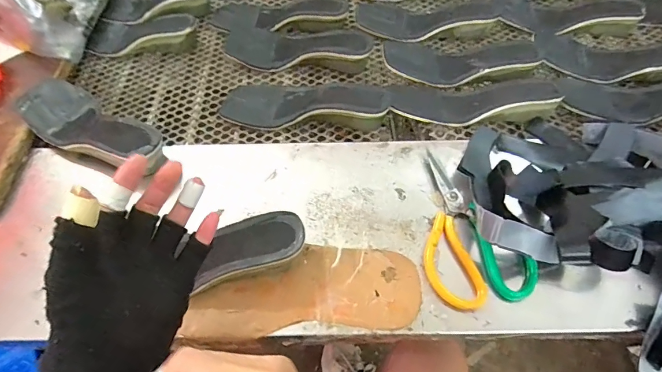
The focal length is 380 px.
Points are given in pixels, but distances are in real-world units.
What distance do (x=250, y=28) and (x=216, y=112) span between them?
19.0 centimetres

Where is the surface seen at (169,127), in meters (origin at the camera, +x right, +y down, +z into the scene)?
(-0.226, -0.082, 0.535)

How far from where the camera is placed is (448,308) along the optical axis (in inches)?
14.77

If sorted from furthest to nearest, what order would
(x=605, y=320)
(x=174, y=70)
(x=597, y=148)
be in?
(x=174, y=70)
(x=597, y=148)
(x=605, y=320)

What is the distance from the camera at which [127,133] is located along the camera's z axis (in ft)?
1.503

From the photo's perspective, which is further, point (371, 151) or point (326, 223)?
point (371, 151)

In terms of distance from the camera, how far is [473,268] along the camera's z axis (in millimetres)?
387

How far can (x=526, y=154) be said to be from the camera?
47.0 cm

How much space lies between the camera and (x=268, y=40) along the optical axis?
0.630 m

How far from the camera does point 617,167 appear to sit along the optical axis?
438 millimetres

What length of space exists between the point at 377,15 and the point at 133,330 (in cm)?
61.3

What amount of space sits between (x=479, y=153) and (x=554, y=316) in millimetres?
192

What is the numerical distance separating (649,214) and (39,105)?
0.724m

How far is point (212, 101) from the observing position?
1.868ft

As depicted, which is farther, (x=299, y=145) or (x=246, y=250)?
(x=299, y=145)

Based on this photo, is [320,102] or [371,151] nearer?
[371,151]

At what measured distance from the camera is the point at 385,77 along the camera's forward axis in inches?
22.66

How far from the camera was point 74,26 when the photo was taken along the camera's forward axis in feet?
1.966

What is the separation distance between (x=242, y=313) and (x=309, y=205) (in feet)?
0.453

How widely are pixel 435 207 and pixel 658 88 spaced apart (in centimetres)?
38.1

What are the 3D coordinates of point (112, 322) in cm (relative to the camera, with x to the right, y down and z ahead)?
(-13.2, 8.2, 23.0)

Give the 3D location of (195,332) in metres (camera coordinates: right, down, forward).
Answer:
(-0.130, 0.141, 0.368)

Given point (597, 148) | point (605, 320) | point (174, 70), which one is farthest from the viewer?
point (174, 70)
